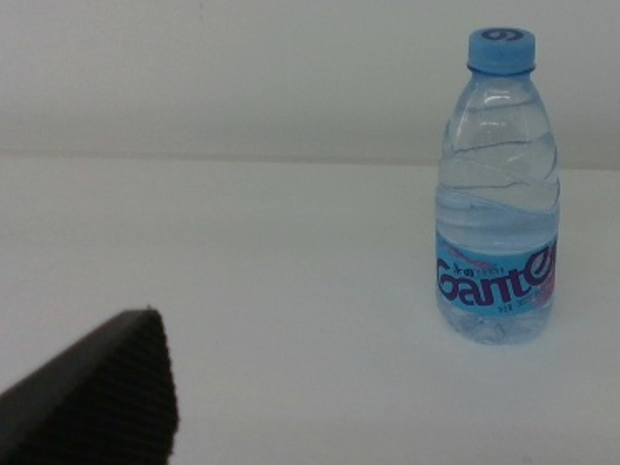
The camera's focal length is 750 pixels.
(1) So is the bottle left of the fingers, or right of them? Answer in JSON.
Solution: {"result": "right"}
(2) Approach-axis distance from fingertips to the bottle, please. I need it in mm. Answer in JSON.
Solution: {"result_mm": 225}
